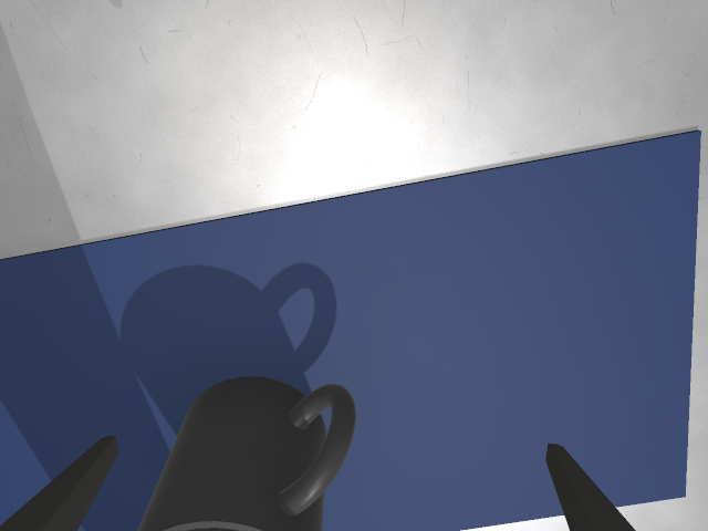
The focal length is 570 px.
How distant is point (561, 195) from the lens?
24.8 cm

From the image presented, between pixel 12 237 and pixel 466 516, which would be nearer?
pixel 12 237

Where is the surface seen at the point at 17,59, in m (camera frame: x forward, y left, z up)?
(0.226, 0.133, 0.082)

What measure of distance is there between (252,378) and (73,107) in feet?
0.470

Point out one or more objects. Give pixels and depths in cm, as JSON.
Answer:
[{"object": "mug", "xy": [253, 459], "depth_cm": 22.8}]

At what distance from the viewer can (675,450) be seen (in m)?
0.301

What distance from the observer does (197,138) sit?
0.239 meters

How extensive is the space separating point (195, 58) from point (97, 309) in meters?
0.123

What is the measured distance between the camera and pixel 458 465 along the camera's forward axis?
0.303 meters

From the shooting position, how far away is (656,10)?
223 millimetres

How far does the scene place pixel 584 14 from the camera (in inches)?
8.78

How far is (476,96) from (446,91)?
0.041 feet

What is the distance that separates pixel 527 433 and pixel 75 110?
26.0 cm

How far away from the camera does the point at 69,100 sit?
23.3 centimetres

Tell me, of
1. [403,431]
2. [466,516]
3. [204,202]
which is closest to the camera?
[204,202]

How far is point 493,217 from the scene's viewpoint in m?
0.251

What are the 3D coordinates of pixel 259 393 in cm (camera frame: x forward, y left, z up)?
(26.8, 4.4, -6.0)

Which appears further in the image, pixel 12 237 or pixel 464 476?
pixel 464 476
